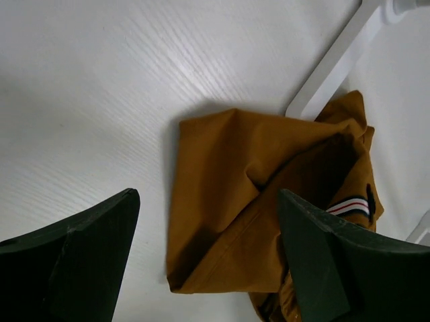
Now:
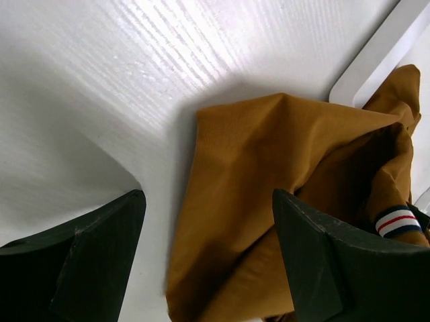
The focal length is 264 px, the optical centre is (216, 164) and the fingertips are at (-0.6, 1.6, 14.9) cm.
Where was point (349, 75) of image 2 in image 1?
[299, 97]
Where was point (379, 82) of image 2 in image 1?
[324, 103]
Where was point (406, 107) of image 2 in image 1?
[351, 121]
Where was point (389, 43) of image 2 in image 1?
[325, 73]
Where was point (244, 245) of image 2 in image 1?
[223, 227]
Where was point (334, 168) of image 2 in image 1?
[299, 168]
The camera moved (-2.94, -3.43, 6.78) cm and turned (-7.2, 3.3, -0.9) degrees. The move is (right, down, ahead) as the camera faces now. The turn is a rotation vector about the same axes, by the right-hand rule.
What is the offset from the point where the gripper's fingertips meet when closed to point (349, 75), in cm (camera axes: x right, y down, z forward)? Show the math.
In image 1: (299, 97)
Lens distortion: small
Corrected for the turn = (299, 97) rotated by (7.2, -3.3, 0.9) degrees = (287, 63)
Parallax in x = 287 - 349 = -62 px
Pixels from centre = 287 - 216 = 71 px
Depth = (focal length * move right - pixels from centre * move ahead) / parallax = (264 * (-2.94) - 71 * 6.78) / (-62) = (-776.16 - 481.38) / (-62) = -1257.54 / (-62) = 20.3 cm
Right of the camera ≈ 10.3 cm
Down from the camera ≈ -7.0 cm
From the fingertips = (right, down, depth) - fingertips = (10.3, -7.0, 20.3) - (-0.6, 1.6, 14.9) = (10.9, -8.6, 5.4) cm
Would the fingertips close on that exact spot? no
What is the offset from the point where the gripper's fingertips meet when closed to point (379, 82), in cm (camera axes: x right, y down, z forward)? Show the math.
In image 1: (324, 103)
Lens distortion: small
Corrected for the turn = (324, 103) rotated by (7.2, -3.3, 0.9) degrees = (311, 70)
Parallax in x = 311 - 379 = -68 px
Pixels from centre = 311 - 216 = 95 px
Depth = (focal length * move right - pixels from centre * move ahead) / parallax = (264 * (-2.94) - 95 * 6.78) / (-68) = (-776.16 - 644.1) / (-68) = -1420.26 / (-68) = 20.9 cm
Right of the camera = (x - centre x) * depth / focal length = (379 - 216) * 20.9 / 264 = 12.9 cm
Down from the camera = (y - centre y) * depth / focal length = (82 - 164) * 20.9 / 264 = -6.5 cm
From the fingertips = (right, down, depth) - fingertips = (12.9, -6.5, 20.9) - (-0.6, 1.6, 14.9) = (13.5, -8.1, 6.0) cm
Would the fingertips close on that exact spot? no
